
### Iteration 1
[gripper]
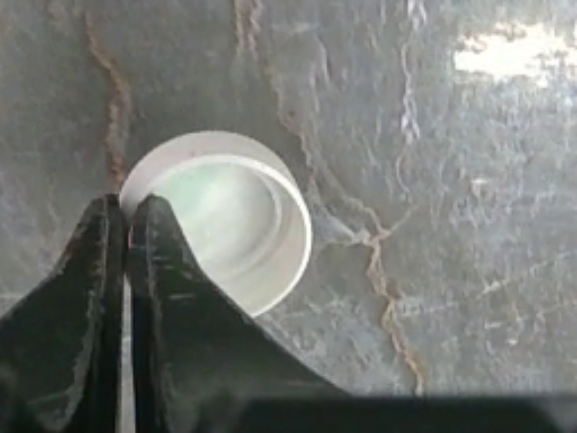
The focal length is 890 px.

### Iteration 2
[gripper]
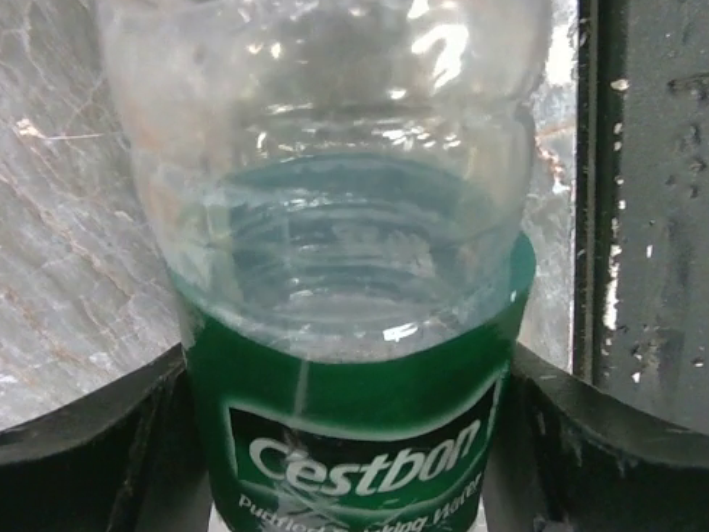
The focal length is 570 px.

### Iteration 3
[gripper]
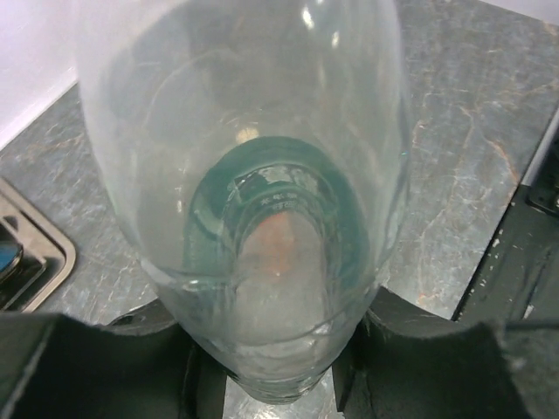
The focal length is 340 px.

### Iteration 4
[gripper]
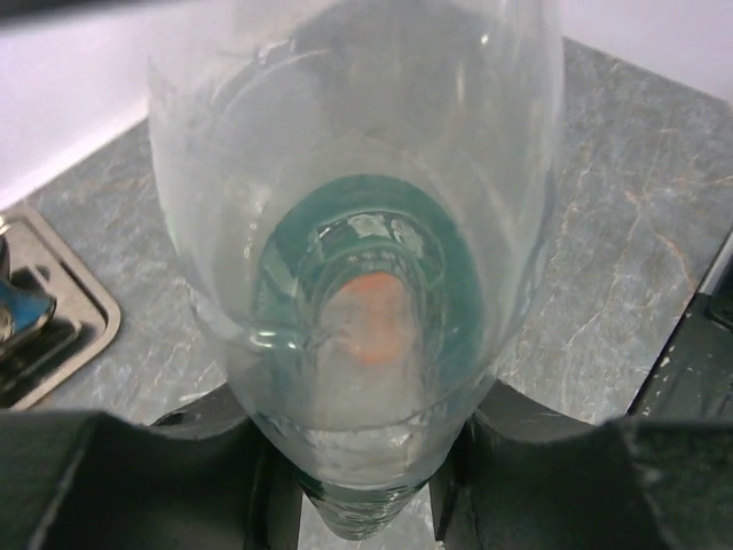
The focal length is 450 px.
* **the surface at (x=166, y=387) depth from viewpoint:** 17.3 inches
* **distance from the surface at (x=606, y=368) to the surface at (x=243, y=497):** 17.7 inches
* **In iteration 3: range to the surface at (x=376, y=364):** 2.6 inches
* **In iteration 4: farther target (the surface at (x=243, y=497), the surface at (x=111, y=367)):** The surface at (x=111, y=367)
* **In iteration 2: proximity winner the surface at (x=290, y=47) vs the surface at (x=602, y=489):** The surface at (x=602, y=489)
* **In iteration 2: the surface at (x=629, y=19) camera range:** 4.2 inches
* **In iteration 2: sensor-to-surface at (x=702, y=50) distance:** 4.3 inches
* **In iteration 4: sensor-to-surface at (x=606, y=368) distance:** 17.1 inches
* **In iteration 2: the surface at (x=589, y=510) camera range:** 2.9 inches
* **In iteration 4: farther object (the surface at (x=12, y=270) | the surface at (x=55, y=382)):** The surface at (x=12, y=270)
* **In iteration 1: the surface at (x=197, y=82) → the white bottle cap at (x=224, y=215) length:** 1.0 inches
